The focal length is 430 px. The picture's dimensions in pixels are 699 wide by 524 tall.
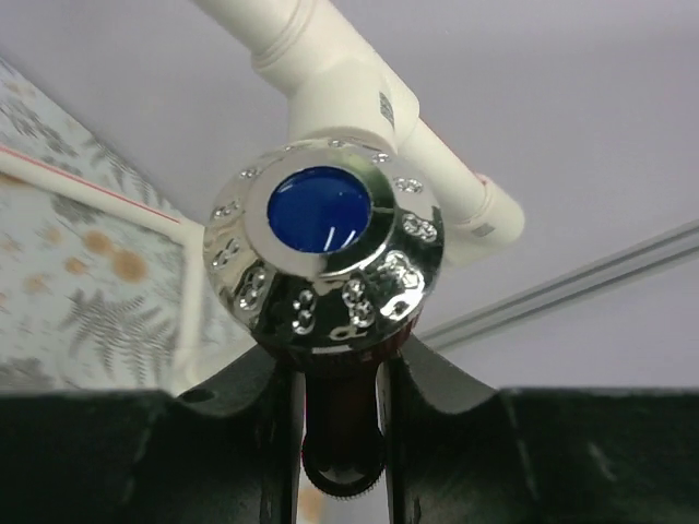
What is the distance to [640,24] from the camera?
1.248 feet

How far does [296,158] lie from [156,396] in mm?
61

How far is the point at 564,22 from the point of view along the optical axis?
0.387m

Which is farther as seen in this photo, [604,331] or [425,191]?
[604,331]

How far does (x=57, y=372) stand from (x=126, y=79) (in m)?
0.322

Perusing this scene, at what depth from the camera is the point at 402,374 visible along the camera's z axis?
87 mm

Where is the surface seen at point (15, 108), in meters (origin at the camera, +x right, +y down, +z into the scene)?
(-0.360, -0.168, 0.459)

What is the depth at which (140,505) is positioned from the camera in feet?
0.108

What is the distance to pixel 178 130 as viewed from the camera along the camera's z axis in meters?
0.511

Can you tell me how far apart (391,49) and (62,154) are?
0.380m

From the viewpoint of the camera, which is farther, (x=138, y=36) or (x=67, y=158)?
(x=67, y=158)

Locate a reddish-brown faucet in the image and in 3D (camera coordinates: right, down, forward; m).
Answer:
[340,426], at (-0.002, 0.038, 0.101)

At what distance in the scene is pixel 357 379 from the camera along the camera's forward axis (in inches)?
3.82

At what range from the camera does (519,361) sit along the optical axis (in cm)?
55.7

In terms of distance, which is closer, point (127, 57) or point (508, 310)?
point (127, 57)

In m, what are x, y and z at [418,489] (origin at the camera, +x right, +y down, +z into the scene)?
(0.011, 0.036, 0.067)

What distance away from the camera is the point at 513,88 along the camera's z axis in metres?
0.429

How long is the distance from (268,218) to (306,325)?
2.2 centimetres
